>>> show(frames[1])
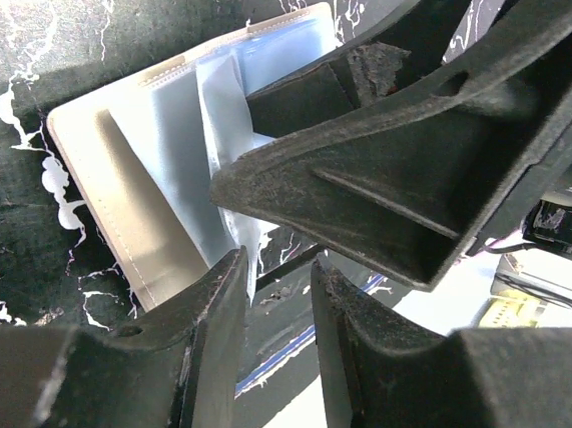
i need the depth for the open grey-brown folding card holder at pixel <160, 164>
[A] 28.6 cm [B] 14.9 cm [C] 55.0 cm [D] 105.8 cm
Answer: [B]
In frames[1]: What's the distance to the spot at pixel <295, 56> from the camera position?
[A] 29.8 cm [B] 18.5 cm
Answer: [B]
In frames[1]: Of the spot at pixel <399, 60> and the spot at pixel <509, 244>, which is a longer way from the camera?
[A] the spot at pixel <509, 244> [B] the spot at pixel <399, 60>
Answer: [A]
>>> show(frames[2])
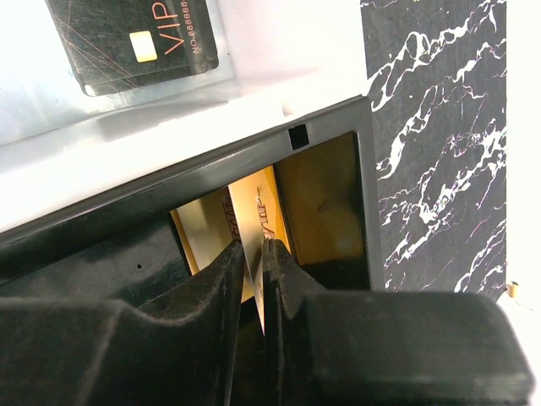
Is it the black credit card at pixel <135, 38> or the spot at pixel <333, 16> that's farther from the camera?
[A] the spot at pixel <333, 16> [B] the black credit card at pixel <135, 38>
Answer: [B]
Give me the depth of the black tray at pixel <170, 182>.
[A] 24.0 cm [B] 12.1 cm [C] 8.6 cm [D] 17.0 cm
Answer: [C]
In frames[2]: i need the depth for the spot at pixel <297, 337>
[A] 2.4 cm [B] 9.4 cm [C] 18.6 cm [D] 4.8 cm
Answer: [D]
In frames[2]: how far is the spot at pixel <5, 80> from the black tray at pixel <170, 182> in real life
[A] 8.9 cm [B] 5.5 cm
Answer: [A]
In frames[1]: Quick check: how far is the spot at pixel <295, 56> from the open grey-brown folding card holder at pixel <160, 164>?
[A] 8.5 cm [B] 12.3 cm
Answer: [A]
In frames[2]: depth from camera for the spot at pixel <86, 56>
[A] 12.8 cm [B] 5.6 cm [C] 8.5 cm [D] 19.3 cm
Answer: [A]
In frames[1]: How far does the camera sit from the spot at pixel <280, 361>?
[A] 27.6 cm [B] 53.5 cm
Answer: [A]
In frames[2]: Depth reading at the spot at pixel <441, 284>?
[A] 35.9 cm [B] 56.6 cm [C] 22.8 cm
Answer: [A]
